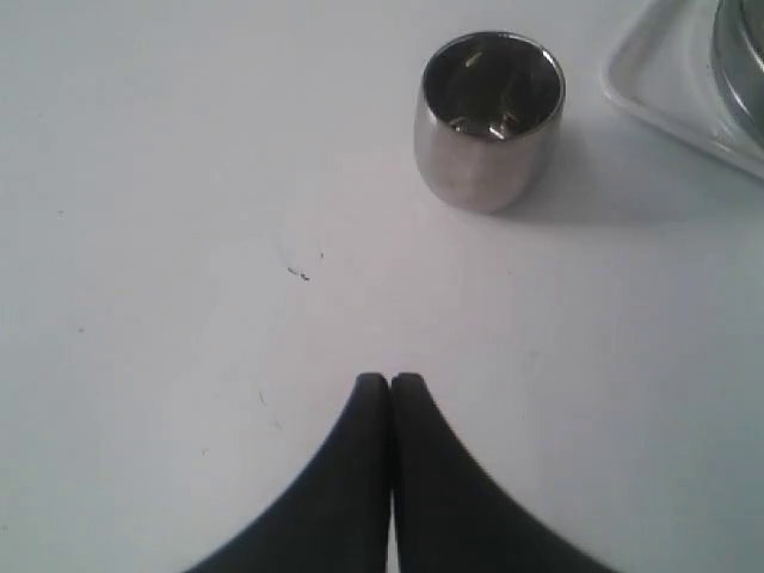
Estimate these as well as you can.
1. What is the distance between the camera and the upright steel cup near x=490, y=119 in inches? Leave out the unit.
12.9
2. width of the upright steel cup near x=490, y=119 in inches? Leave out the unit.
2.6
